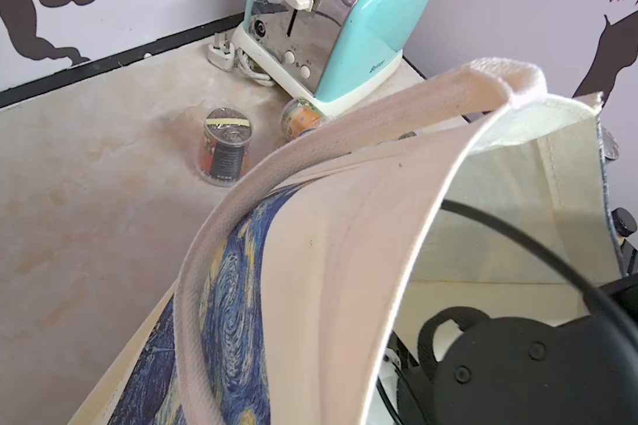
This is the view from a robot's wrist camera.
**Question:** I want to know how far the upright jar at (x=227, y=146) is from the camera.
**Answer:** 0.438 m.

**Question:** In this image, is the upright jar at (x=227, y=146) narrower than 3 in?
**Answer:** Yep.

